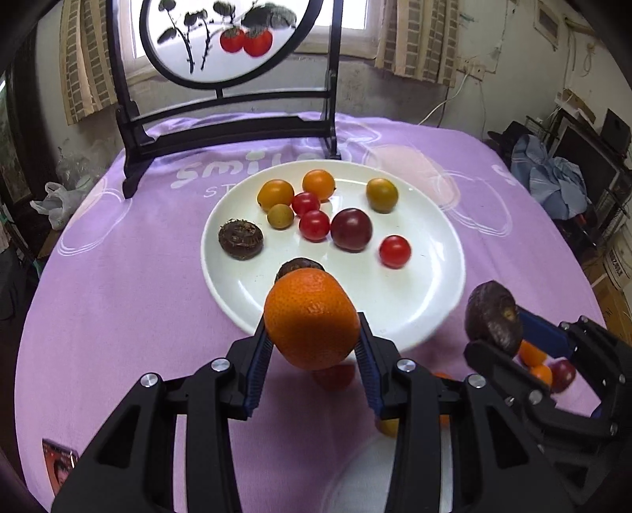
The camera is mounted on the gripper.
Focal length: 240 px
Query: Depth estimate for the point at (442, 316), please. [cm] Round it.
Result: 17
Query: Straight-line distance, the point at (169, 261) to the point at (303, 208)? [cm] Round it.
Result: 16
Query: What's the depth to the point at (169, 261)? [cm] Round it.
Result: 23
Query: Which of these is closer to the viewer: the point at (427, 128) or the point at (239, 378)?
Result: point at (239, 378)
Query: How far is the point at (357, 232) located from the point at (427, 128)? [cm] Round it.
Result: 44
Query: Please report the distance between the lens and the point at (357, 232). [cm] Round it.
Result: 22
